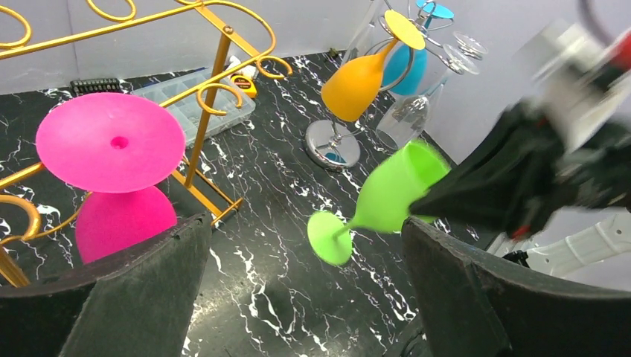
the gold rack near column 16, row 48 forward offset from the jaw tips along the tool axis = 11 centimetres
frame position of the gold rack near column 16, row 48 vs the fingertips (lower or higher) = higher
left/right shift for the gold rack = left by 18 centimetres
